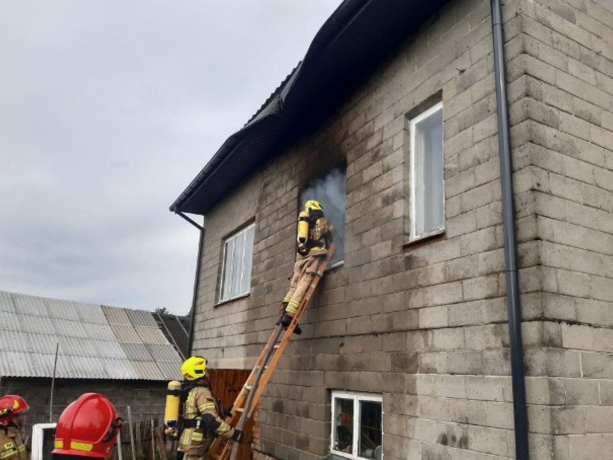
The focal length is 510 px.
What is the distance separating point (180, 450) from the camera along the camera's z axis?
578 cm

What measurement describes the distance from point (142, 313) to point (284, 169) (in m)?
12.3

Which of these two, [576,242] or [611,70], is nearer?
[576,242]

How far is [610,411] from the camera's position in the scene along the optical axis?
332cm

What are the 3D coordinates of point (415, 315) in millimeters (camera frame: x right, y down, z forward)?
(903, 710, 4261)

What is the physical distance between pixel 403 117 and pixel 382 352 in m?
2.23

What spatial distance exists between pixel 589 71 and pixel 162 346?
47.6 ft

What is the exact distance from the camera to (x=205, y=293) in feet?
33.1

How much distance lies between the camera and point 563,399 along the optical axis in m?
3.12

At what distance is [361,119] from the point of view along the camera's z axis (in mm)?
5700

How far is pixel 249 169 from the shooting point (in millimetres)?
8777

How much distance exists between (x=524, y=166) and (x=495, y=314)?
1.03m

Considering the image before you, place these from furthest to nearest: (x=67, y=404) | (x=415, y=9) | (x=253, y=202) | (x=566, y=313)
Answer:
(x=67, y=404) → (x=253, y=202) → (x=415, y=9) → (x=566, y=313)

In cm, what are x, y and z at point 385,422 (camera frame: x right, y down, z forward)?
(68, 166, 439)

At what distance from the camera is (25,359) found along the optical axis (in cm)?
1237

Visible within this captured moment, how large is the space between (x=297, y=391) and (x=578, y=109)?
4.05m

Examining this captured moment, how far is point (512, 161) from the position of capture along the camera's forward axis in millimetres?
3603

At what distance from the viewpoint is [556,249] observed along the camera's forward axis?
3.38 meters

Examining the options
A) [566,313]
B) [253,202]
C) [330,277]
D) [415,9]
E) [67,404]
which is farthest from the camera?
[67,404]

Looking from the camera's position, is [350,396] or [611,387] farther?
[350,396]

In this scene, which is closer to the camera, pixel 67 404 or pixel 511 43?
pixel 511 43

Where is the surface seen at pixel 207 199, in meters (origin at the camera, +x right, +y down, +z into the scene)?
(-2.01, -0.62, 10.34)

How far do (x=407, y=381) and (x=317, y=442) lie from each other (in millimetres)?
1651
